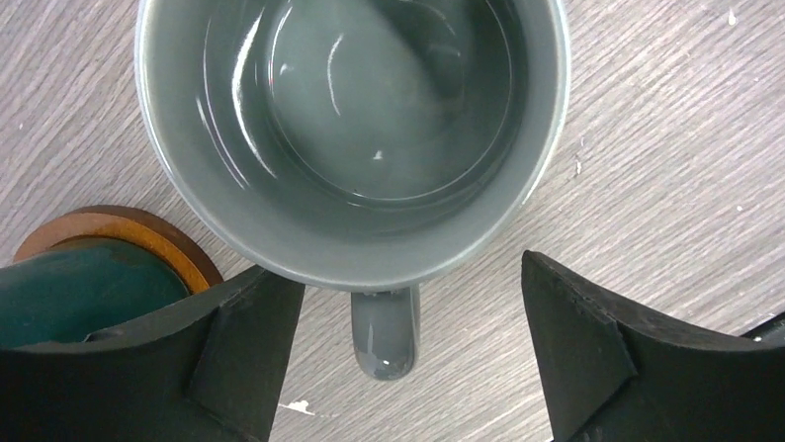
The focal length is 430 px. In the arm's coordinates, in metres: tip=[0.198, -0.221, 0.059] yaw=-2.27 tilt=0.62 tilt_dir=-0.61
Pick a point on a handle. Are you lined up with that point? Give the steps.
Handle: at (386, 310)
Going straight down, the gripper lands at: (411, 258)
Offset right in the picture ~ -0.004 m
Offset up in the picture ~ 0.000 m
Picture right, in the arm's axes = (cos(yaw), sin(yaw)) = (cos(-2.27), sin(-2.27)) = (-0.644, -0.765)
Picture up, in the arm's axes = (-sin(yaw), cos(yaw)) = (0.765, -0.644)
Move = offset right * picture right + offset up * picture up = -0.004 * (-0.644, -0.765) + 0.000 * (0.765, -0.644) = (0.003, 0.003) m
New position = tip + move = (0.198, -0.221) + (0.003, 0.003) = (0.201, -0.218) m
Length of the move = sqrt(0.003**2 + 0.003**2) = 0.004 m
Lined up (within 0.02 m)? 0.004 < 0.02, so yes
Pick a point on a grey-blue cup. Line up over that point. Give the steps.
Grey-blue cup: at (353, 88)
Going straight down, the gripper lands at: (411, 258)
Offset right in the picture ~ -0.026 m
Offset up in the picture ~ 0.058 m
Picture right, in the arm's axes = (cos(yaw), sin(yaw)) = (cos(-2.27), sin(-2.27)) = (-0.644, -0.765)
Picture up, in the arm's axes = (-sin(yaw), cos(yaw)) = (0.765, -0.644)
Move = offset right * picture right + offset up * picture up = -0.026 * (-0.644, -0.765) + 0.058 * (0.765, -0.644) = (0.061, -0.017) m
New position = tip + move = (0.198, -0.221) + (0.061, -0.017) = (0.259, -0.238) m
Length of the move = sqrt(0.061**2 + (-0.017)**2) = 0.063 m
Already lined up (within 0.02 m)? 0.063 >= 0.02, so no
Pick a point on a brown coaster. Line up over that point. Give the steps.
Brown coaster: at (124, 223)
Going straight down, the gripper lands at: (411, 258)
Offset right in the picture ~ -0.137 m
Offset up in the picture ~ -0.002 m
Picture right, in the arm's axes = (cos(yaw), sin(yaw)) = (cos(-2.27), sin(-2.27)) = (-0.644, -0.765)
Picture up, in the arm's axes = (-sin(yaw), cos(yaw)) = (0.765, -0.644)
Move = offset right * picture right + offset up * picture up = -0.137 * (-0.644, -0.765) + (-0.002) * (0.765, -0.644) = (0.087, 0.106) m
New position = tip + move = (0.198, -0.221) + (0.087, 0.106) = (0.285, -0.115) m
Length of the move = sqrt(0.087**2 + 0.106**2) = 0.137 m
Already lined up (within 0.02 m)? 0.137 >= 0.02, so no
